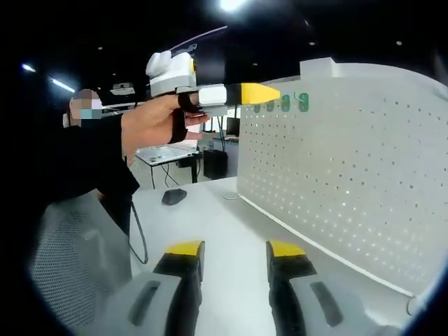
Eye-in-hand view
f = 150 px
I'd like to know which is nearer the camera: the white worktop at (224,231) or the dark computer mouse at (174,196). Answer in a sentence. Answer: Between the white worktop at (224,231) and the dark computer mouse at (174,196), the one closer to the camera is the white worktop.
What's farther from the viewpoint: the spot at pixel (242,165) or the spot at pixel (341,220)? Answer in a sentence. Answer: Out of the spot at pixel (242,165) and the spot at pixel (341,220), the one further from the camera is the spot at pixel (242,165).
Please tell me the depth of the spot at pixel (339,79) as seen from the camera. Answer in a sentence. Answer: Along the camera's viewing axis, the spot at pixel (339,79) is 18.7 centimetres out.
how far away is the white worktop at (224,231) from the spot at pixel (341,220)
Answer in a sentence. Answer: The Euclidean distance from the spot at pixel (341,220) to the white worktop at (224,231) measures 27.3 centimetres.
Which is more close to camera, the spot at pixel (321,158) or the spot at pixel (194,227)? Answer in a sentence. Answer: Comparing the spot at pixel (321,158) with the spot at pixel (194,227), the nearer to the camera is the spot at pixel (321,158).
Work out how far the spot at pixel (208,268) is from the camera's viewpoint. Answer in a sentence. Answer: The camera's distance to the spot at pixel (208,268) comes out to 23.3 centimetres.
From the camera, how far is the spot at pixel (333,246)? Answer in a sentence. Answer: The spot at pixel (333,246) is at a depth of 24.0 centimetres.
